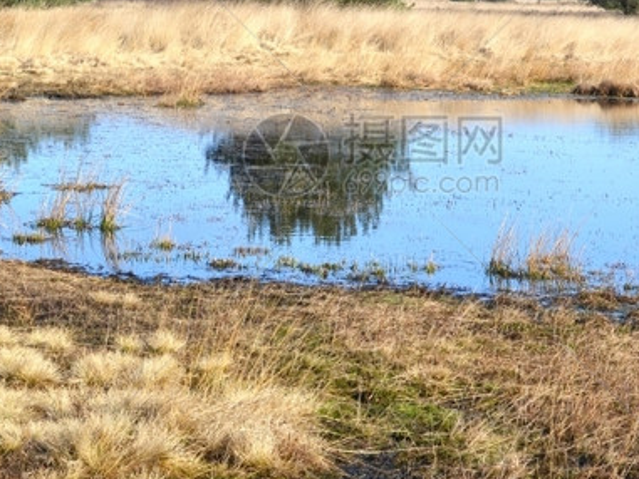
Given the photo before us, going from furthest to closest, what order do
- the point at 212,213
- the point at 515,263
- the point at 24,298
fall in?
1. the point at 212,213
2. the point at 515,263
3. the point at 24,298

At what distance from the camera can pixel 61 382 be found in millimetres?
6353

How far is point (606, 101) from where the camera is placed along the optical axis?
76.8 ft

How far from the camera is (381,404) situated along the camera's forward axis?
6.41 m

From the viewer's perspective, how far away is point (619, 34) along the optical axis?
28413 mm

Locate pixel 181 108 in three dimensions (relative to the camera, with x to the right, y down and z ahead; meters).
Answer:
(-2.28, -2.19, 20.57)

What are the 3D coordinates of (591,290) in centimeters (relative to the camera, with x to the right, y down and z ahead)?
(198, 37, 896)

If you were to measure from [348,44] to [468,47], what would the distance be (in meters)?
2.96

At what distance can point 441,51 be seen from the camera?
87.9 feet

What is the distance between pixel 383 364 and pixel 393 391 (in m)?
0.43

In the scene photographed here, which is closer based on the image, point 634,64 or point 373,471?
point 373,471

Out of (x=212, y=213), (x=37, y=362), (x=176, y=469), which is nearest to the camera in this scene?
(x=176, y=469)

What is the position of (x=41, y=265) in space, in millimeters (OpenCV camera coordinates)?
(-2113, 192, 9535)

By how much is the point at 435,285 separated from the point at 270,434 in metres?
3.82

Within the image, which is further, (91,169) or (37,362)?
(91,169)

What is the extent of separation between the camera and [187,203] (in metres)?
12.3

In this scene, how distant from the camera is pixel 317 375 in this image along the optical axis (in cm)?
675

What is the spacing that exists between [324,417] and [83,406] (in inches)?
45.3

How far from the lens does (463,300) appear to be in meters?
8.60

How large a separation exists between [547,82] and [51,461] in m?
21.4

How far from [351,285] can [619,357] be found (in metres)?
2.64

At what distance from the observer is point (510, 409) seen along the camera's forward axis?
6.26 metres

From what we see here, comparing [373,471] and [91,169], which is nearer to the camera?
[373,471]
